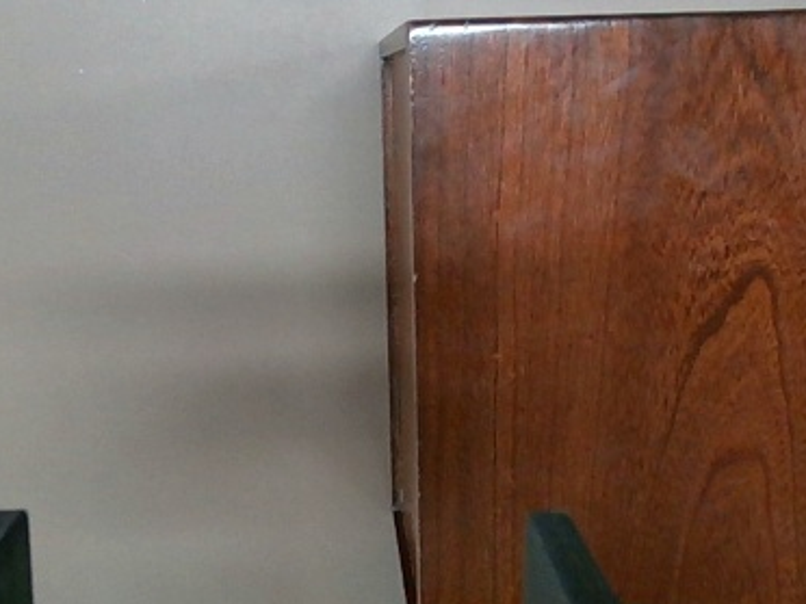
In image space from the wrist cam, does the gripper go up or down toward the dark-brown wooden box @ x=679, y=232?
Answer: up
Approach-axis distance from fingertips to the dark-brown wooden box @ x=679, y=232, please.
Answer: 215 millimeters
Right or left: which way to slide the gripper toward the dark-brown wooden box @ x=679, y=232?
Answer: right
